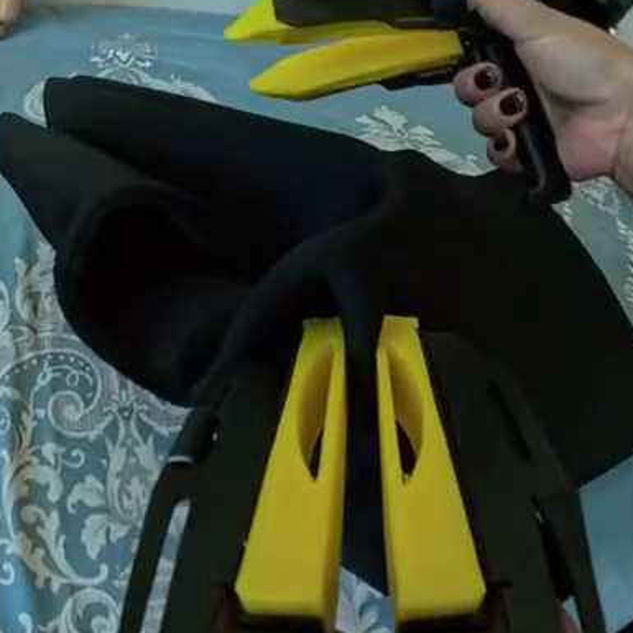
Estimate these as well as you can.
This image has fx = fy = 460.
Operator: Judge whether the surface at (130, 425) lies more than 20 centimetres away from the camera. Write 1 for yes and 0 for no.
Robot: 1
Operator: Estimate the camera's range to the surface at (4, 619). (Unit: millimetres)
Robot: about 227 millimetres
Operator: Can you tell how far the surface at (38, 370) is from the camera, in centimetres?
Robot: about 34.3 centimetres
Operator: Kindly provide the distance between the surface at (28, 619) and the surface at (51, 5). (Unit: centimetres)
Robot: about 97.3 centimetres
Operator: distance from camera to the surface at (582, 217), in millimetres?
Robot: about 718 millimetres
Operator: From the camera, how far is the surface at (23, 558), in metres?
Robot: about 0.256 metres
